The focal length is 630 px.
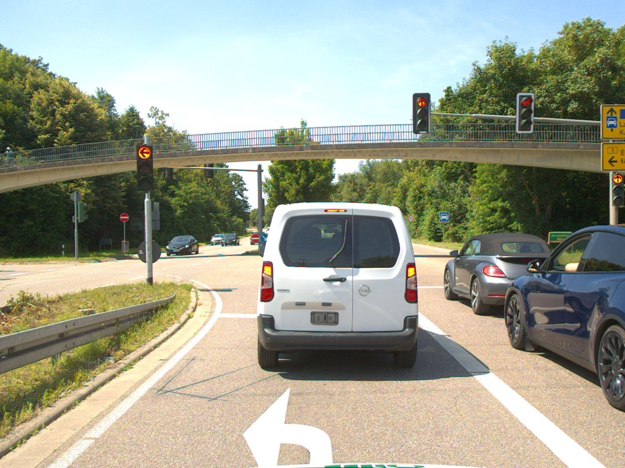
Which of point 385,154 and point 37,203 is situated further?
point 37,203

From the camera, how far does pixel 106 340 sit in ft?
26.3

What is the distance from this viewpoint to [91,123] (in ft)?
198

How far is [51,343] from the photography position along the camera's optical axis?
6.44 metres

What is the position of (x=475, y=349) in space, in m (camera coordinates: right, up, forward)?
(2.14, -1.44, 8.19)

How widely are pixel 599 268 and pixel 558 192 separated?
142 ft

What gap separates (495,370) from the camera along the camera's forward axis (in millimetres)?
6803

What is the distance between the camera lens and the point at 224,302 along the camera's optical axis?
43.9 feet

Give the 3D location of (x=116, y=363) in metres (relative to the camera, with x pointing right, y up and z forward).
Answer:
(-2.16, -1.36, 7.07)

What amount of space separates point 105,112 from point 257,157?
29.3m

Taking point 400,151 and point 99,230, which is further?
point 99,230

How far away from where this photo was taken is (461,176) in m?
57.0

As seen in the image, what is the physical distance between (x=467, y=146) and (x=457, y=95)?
6.13 metres

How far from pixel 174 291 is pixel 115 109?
67.3 metres

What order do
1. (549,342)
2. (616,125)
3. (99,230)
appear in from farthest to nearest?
(99,230) > (616,125) > (549,342)

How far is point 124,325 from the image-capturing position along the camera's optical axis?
8516 millimetres

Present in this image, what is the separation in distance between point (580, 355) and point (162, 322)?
20.0 feet

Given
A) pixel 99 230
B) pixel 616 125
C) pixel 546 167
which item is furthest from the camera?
pixel 99 230

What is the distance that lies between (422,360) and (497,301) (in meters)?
4.39

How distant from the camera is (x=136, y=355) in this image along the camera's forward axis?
24.8 feet

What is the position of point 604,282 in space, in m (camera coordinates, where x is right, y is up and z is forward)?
(2.80, -0.44, 5.93)

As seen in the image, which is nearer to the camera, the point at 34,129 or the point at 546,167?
the point at 546,167

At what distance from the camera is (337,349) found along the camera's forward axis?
7.77 meters
